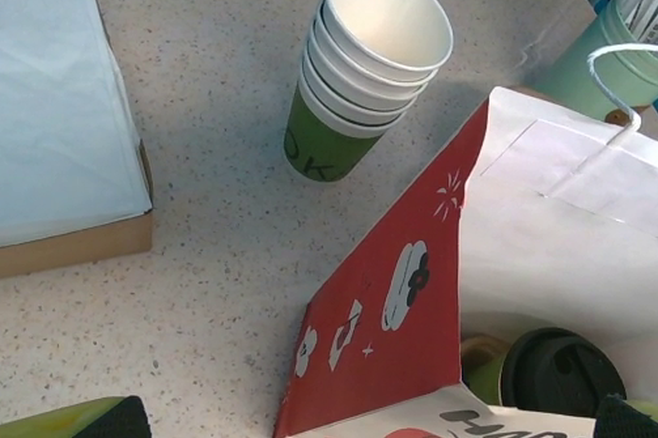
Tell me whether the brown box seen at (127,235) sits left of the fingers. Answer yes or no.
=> yes
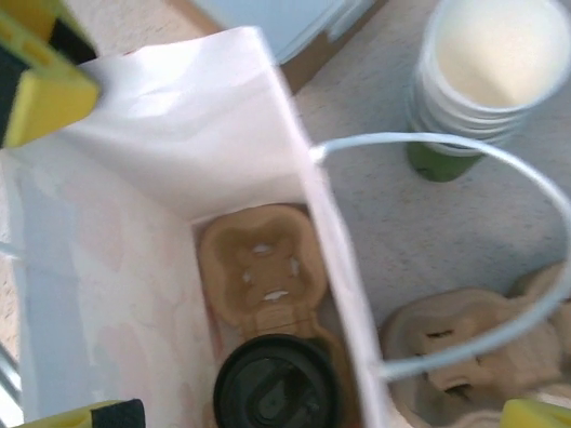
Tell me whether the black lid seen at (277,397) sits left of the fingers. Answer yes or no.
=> yes
